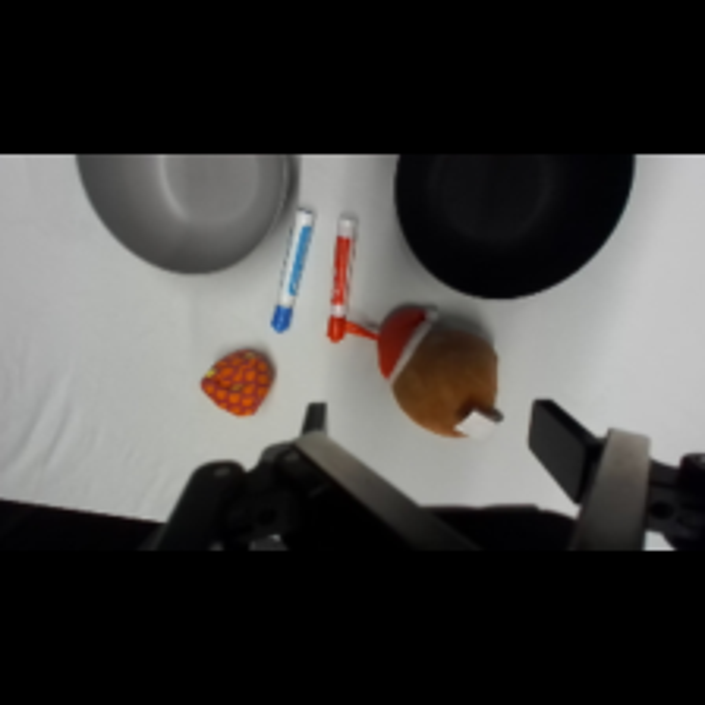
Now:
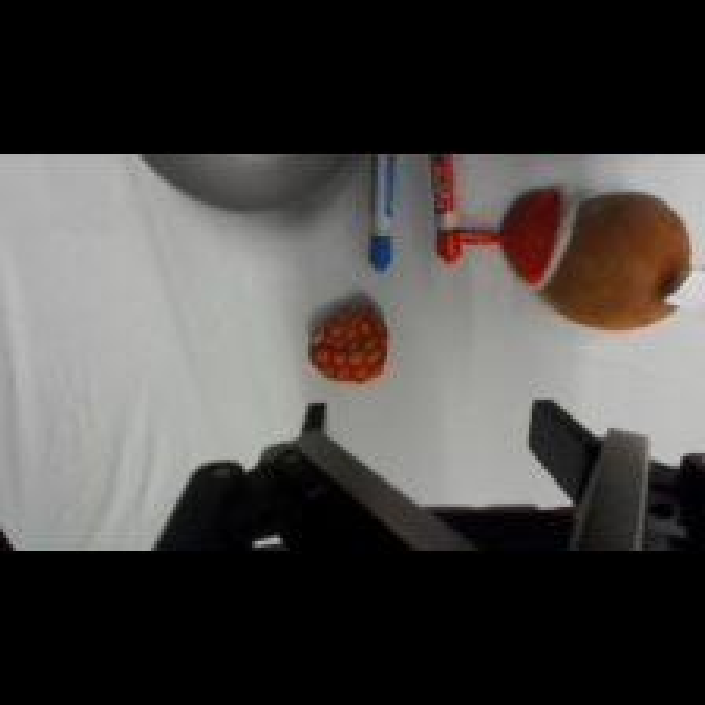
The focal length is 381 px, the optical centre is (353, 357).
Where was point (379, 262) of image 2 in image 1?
[278, 326]
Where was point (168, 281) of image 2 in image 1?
[109, 290]
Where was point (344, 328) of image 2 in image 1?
[233, 371]
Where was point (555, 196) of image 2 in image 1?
[420, 317]
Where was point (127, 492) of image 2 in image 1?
[38, 446]
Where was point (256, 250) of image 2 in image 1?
[185, 287]
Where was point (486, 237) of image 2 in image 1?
[364, 332]
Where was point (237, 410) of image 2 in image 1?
[144, 406]
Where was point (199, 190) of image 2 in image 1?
[136, 241]
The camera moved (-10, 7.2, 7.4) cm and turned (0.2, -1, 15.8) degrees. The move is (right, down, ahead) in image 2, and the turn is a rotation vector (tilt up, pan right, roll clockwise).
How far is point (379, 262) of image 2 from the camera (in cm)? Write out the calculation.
Same point in image 1: (278, 326)
Lens distortion: small
With the camera's turn undone = (278, 326) rotated by (-0.2, 1, -15.8) degrees = (279, 348)
Disparity in x = 279 - 379 = -100 px
Pixels from centre = 279 - 353 = -74 px
Depth = (focal length * move right - pixels from centre * move ahead) / disparity = (381 * (-10) - (-74) * 7.4) / (-100) = (-3810 - (-547.6)) / (-100) = -3262.4 / (-100) = 32.6 cm
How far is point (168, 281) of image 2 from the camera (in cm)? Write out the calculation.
Same point in image 1: (109, 290)
Lens distortion: small
With the camera's turn undone = (109, 290) rotated by (-0.2, 1, -15.8) degrees = (110, 359)
Disparity in y = 359 - 281 = 78 px
Pixels from centre = 359 - 357 = 2 px
Depth = (focal length * move down - pixels from centre * move ahead) / disparity = (381 * 7.2 - 2 * 7.4) / 78 = (2743.2 - 14.8) / 78 = 2728.4 / 78 = 35.0 cm
